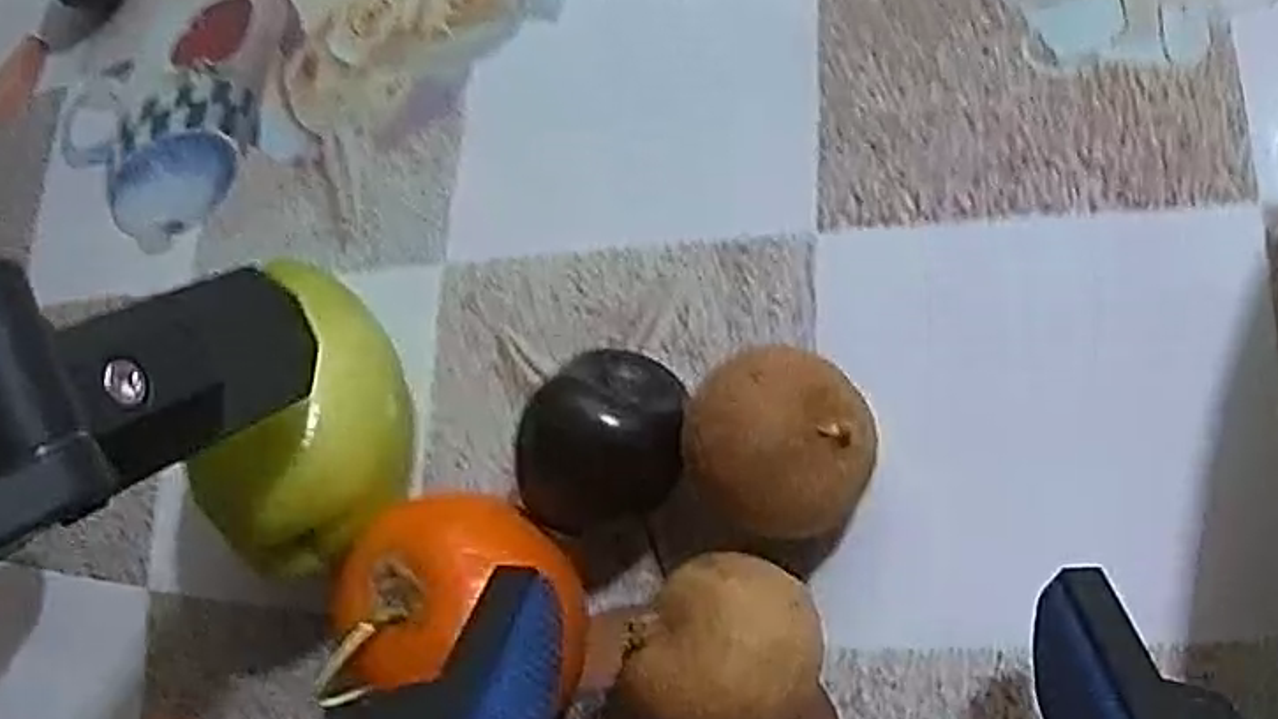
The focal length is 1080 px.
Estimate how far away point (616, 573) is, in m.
0.159
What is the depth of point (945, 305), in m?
0.157
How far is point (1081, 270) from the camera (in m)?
0.153
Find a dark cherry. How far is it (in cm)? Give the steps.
Position in the image: (601, 436)
Opposite edges: (601, 349), (601, 526)
Size in the image = 526 − 349 = 177 px
Actual size ≈ 2.4 cm
Distance from the camera = focal length × actual size ÷ size in the image = 1080 × 2.4 ÷ 177 = 14.6 cm
